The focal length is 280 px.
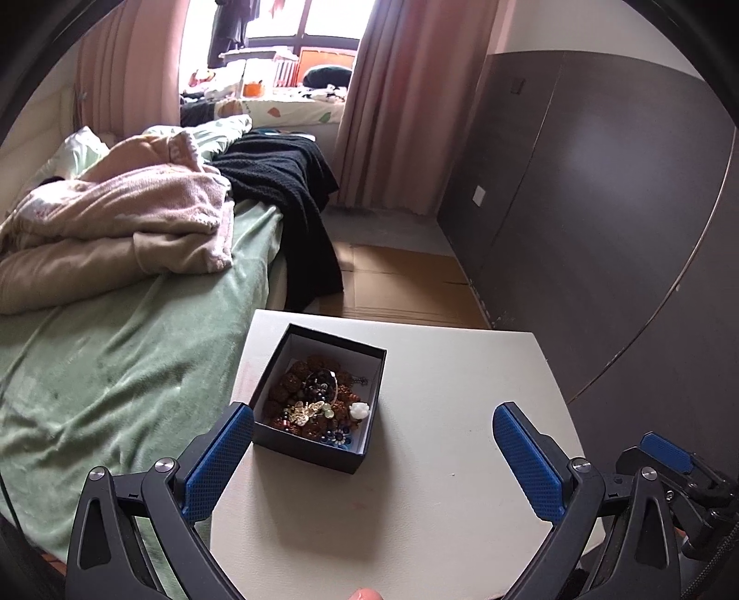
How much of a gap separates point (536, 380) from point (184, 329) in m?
0.485

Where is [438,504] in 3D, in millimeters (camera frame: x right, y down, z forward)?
(64, 177, 228)

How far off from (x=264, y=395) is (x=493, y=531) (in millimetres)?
267

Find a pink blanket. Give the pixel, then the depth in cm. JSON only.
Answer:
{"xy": [139, 208], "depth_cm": 32.1}

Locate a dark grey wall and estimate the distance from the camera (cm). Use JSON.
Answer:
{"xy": [601, 208], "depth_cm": 54.3}

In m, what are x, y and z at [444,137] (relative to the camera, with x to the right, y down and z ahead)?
(0.384, -0.974, 1.251)

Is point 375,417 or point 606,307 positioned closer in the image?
point 375,417

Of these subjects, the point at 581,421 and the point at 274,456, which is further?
the point at 581,421

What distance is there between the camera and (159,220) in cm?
33.3

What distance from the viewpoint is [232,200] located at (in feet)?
1.748

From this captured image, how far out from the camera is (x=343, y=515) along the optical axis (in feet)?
0.685

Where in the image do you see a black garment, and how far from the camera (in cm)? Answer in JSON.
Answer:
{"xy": [287, 185], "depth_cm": 62.8}

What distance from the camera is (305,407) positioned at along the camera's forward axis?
24.9 centimetres

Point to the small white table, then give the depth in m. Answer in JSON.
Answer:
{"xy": [439, 416], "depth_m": 0.301}

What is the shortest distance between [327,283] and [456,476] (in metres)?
0.821

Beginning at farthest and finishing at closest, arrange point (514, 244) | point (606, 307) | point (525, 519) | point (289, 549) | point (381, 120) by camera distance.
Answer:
point (381, 120) > point (514, 244) > point (606, 307) > point (525, 519) > point (289, 549)

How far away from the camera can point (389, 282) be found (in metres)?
1.178

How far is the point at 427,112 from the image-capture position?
46.16 inches

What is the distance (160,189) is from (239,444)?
0.484 meters

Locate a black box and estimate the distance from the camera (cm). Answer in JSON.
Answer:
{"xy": [303, 450], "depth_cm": 21.6}

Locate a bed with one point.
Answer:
[116,360]

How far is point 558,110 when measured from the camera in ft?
2.035

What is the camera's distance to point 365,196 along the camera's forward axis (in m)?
1.496
